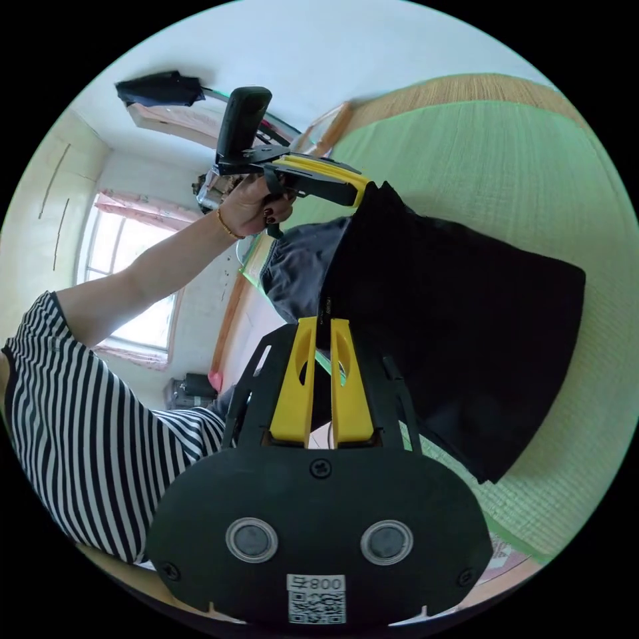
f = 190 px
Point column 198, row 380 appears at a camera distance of 3.90 meters.
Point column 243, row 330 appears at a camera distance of 3.41 meters.
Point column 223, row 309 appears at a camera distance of 4.11 meters.
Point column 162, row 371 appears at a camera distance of 3.65 meters.
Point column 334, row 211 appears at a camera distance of 0.59 meters.
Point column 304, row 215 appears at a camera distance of 0.76 meters.
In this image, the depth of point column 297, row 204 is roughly 0.85 meters.
